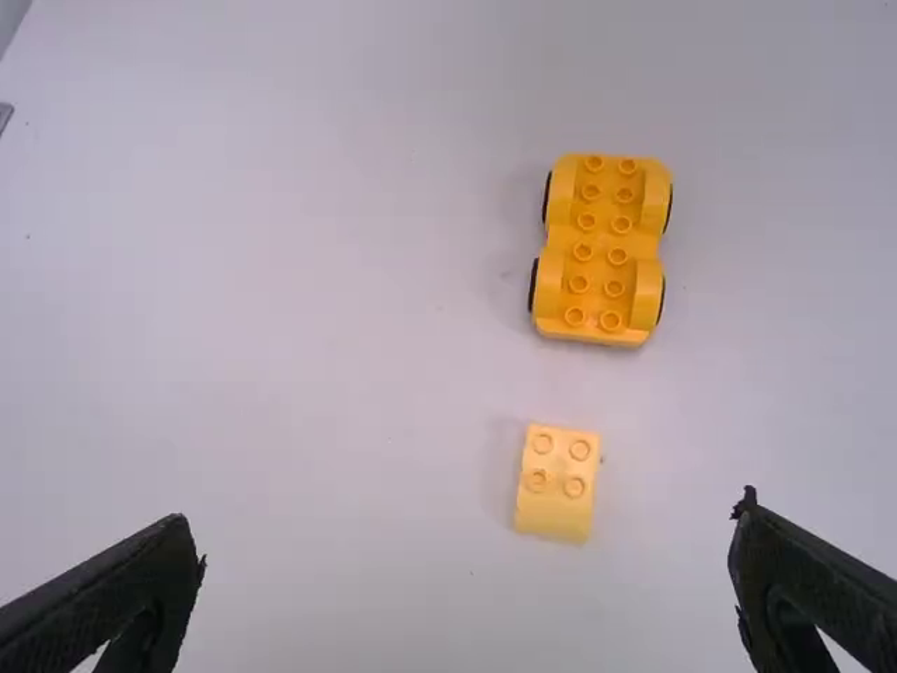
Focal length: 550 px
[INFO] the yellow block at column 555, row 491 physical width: 30 mm
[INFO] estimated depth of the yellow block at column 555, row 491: 231 mm
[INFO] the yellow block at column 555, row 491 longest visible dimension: 47 mm
